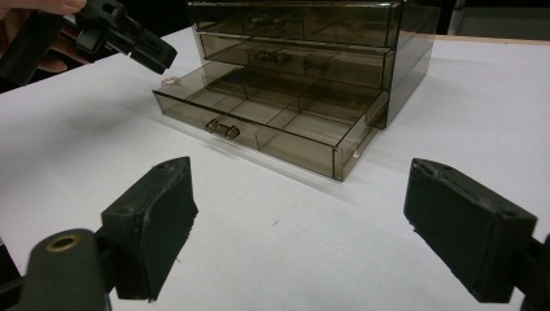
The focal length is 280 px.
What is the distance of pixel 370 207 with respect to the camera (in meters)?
0.187

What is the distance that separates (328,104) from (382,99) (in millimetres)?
53

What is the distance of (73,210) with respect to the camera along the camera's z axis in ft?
0.720

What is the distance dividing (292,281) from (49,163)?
27.1cm

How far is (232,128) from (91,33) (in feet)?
0.578

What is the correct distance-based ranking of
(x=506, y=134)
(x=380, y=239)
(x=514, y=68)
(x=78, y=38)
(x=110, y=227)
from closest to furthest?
(x=110, y=227) → (x=380, y=239) → (x=506, y=134) → (x=78, y=38) → (x=514, y=68)

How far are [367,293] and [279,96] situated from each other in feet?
0.701

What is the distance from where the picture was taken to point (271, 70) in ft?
0.946

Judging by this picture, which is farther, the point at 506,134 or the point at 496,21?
the point at 496,21

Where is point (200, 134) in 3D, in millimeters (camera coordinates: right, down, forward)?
(-76, -22, 288)

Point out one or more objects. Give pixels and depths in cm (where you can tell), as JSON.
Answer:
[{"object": "small handle", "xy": [222, 127], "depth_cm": 26.0}, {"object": "tiny ring", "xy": [169, 80]}]

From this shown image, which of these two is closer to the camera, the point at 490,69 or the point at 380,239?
the point at 380,239

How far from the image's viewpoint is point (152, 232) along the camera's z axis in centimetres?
6.5

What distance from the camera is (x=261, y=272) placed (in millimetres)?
159

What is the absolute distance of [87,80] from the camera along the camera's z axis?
469 mm

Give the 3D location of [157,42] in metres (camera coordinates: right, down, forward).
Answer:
(-0.129, -0.125, 0.310)

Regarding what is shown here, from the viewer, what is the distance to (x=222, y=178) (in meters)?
0.228

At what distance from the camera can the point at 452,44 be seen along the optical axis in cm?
39.9
